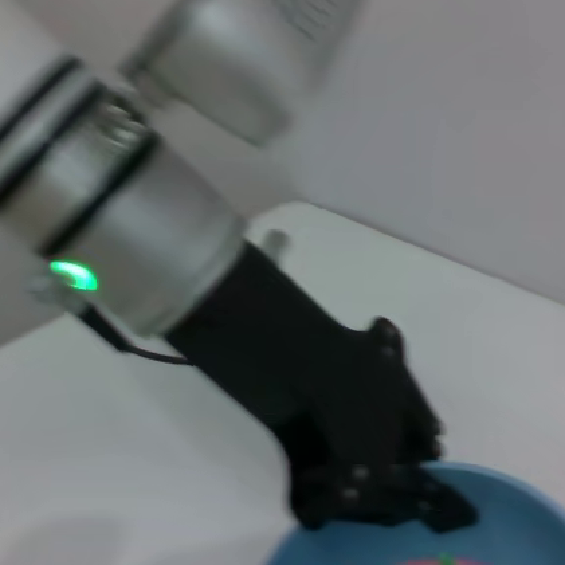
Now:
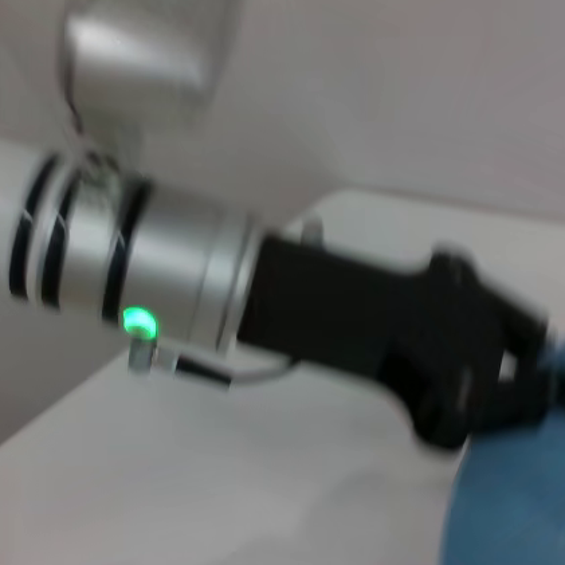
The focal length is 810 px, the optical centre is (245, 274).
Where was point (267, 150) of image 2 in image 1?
[239, 143]
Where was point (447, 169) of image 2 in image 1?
[407, 198]
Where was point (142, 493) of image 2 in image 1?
[62, 459]
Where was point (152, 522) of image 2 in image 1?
[67, 489]
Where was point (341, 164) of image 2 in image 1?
[308, 171]
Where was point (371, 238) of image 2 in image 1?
[324, 248]
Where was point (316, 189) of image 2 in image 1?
[279, 189]
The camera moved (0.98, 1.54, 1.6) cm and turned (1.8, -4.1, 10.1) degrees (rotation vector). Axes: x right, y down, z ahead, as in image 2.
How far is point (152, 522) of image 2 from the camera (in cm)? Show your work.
Match in image 1: (67, 489)
Lens distortion: small
Corrected for the turn = (67, 489) rotated by (-1.8, 4.1, -10.1) degrees = (168, 537)
Parallax in x = 168 - 152 = 16 px
Pixels from centre = 168 - 245 = -77 px
Depth = (focal length * move right - pixels from centre * move ahead) / parallax = (810 * 0.98 - (-77) * 1.6) / 16 = (793.8 - (-123.2)) / 16 = 917 / 16 = 57.3 cm
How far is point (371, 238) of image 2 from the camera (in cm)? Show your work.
Match in image 1: (324, 248)
Lens distortion: small
Corrected for the turn = (324, 248) rotated by (-1.8, 4.1, -10.1) degrees = (379, 255)
Parallax in y = 255 - 238 = 17 px
Pixels from centre = 255 - 274 = -19 px
Depth = (focal length * move down - pixels from centre * move ahead) / parallax = (810 * 1.54 - (-19) * 1.6) / 17 = (1247.4 - (-30.4)) / 17 = 1277.8 / 17 = 75.2 cm
